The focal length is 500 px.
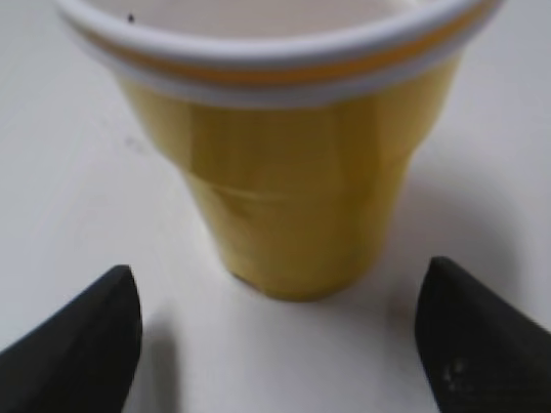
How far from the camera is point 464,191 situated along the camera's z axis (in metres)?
0.132

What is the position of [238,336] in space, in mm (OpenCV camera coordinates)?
(-9, 30, 116)

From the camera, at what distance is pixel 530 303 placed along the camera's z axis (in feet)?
0.373

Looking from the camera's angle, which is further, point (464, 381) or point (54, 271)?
point (54, 271)

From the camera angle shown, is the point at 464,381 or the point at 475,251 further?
the point at 475,251

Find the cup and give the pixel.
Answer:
(285, 170)

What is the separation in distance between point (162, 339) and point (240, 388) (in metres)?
0.022

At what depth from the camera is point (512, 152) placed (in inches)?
5.43

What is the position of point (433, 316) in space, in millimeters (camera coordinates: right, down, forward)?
(35, 24, 111)

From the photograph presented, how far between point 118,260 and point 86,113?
0.057 m

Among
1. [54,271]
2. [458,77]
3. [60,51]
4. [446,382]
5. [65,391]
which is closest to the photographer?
[65,391]

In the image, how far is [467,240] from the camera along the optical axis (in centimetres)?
12.4

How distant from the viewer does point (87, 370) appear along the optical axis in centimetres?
9.1

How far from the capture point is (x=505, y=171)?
0.134 m

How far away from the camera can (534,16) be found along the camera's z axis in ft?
0.551

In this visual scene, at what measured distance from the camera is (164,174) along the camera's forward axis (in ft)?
0.474

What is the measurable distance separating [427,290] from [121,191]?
8.6 centimetres

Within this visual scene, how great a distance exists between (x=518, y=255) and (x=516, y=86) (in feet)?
0.193
